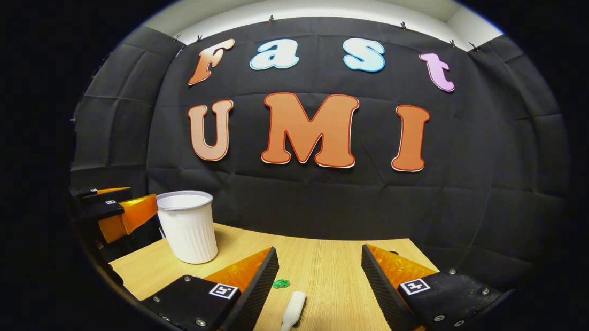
Prompt: 0.6 metres — is the bin at (x=187, y=233) closer than that to the camera?
Response: yes

Prompt: From this vantage point, how far off is the green scrap at (x=280, y=283)?
Response: 0.366 metres

Prompt: the depth at pixel (x=305, y=137)?
Response: 0.610 metres

Prompt: Measure how far the bin at (x=187, y=233) and the green scrap at (x=280, y=283) are from each other.
Response: 0.314 metres

Prompt: Estimate the camera's range to pixel (x=442, y=202).
Response: 0.505 metres

Prompt: What depth would a depth sensor at the camera report for pixel (x=439, y=91)?
Response: 0.461 metres

Prompt: Along the viewing direction, how far away is pixel (x=353, y=244)?
Response: 0.583 metres

